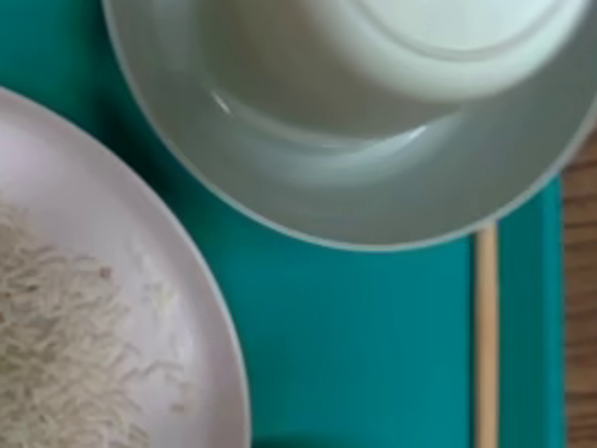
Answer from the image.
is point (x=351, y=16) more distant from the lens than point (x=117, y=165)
No.
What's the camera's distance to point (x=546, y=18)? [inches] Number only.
4.8
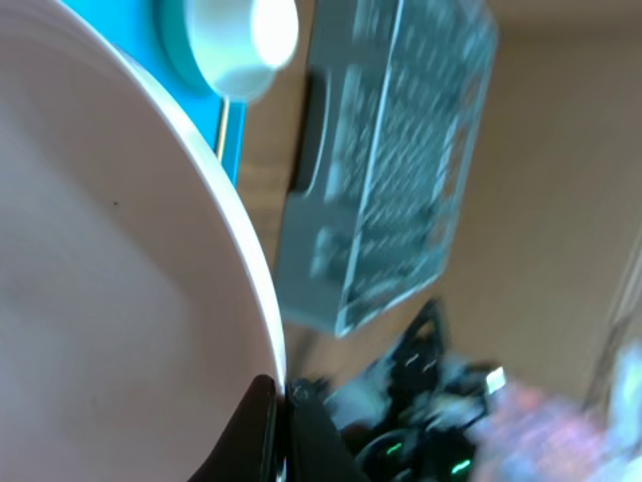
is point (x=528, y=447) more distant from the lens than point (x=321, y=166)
Yes.
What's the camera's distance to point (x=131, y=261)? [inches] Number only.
4.7
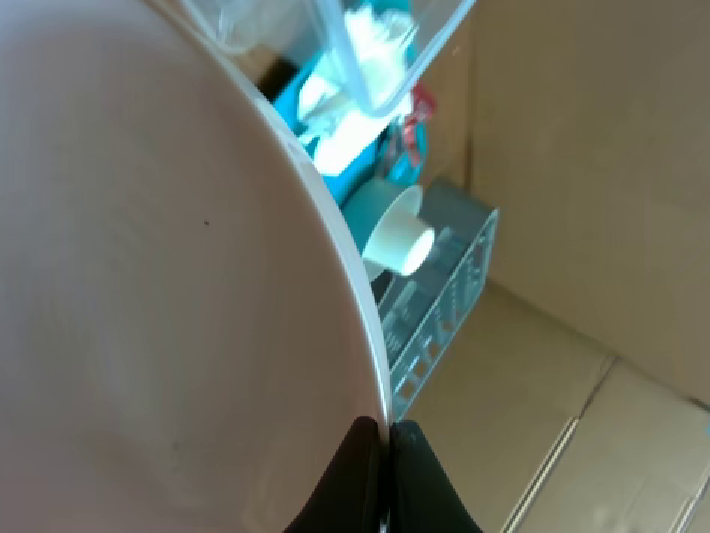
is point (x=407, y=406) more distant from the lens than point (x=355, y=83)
Yes.
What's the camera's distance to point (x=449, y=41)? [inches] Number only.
20.1
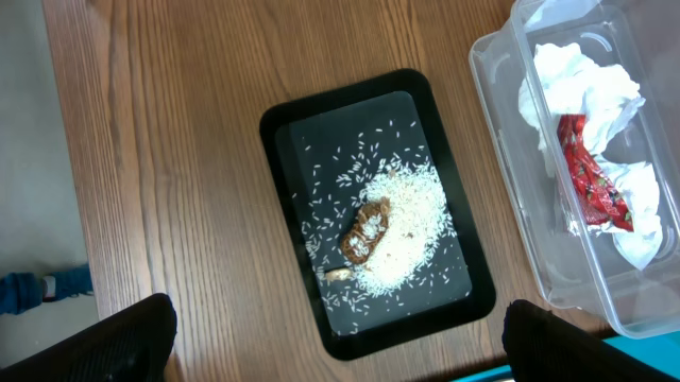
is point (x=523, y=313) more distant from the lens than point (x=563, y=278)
No.
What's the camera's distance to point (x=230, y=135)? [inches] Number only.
15.6
